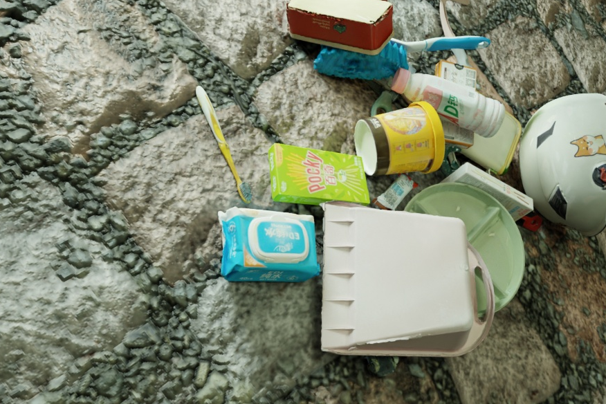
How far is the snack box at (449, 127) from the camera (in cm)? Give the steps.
Opposite edges: (444, 60), (457, 150)
True size parallel to the image plane ≈ 16.3 cm
Size in pixels = sqrt((457 - 444)^2 + (150 - 60)^2) = 91 px
Focal length ≈ 630 px
Depth = focal length * true size / size in pixels = 630 * 16.3 / 91 = 112.8 cm
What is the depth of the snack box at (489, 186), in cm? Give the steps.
Opposite edges: (453, 172), (531, 211)
True size parallel to the image plane ≈ 15.6 cm
Size in pixels = sqrt((531 - 453)^2 + (211 - 172)^2) = 87 px
Depth = focal length * true size / size in pixels = 630 * 15.6 / 87 = 113.0 cm
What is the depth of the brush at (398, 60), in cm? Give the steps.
Opposite edges: (313, 66), (489, 45)
True size parallel to the image plane ≈ 31.0 cm
Size in pixels = sqrt((489 - 313)^2 + (66 - 45)^2) = 177 px
Depth = focal length * true size / size in pixels = 630 * 31.0 / 177 = 110.3 cm
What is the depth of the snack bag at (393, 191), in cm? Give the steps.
Opposite edges: (378, 208), (411, 177)
True size parallel to the image plane ≈ 7.4 cm
Size in pixels = sqrt((411 - 378)^2 + (208 - 177)^2) = 45 px
Depth = focal length * true size / size in pixels = 630 * 7.4 / 45 = 103.6 cm
